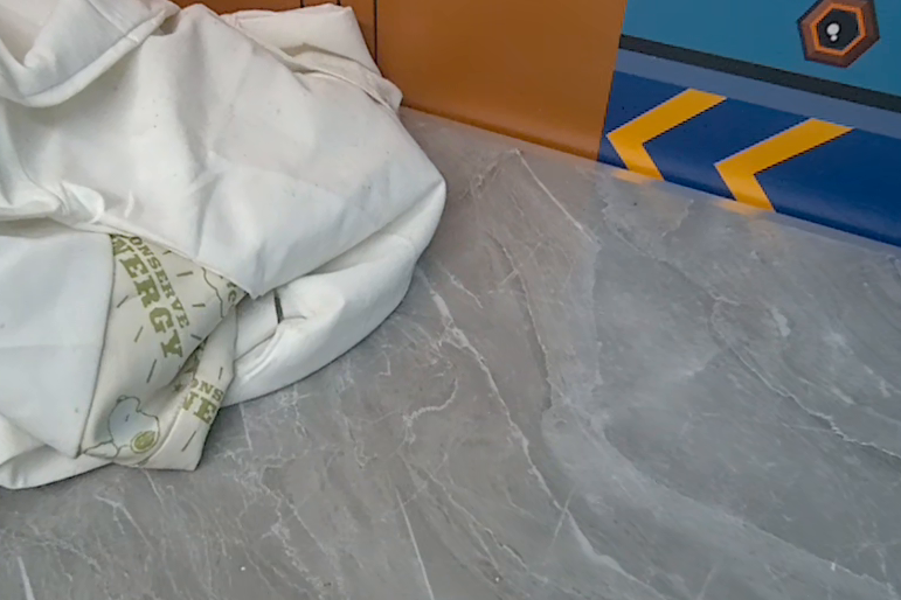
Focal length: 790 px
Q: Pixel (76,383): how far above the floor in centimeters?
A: 4.9 cm
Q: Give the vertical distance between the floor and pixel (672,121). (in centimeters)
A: 2.5 cm
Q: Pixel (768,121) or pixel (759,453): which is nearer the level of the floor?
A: Pixel (759,453)
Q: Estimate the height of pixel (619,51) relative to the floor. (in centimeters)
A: 6.5 cm
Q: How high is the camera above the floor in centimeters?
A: 31.8 cm
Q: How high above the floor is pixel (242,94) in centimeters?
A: 8.9 cm
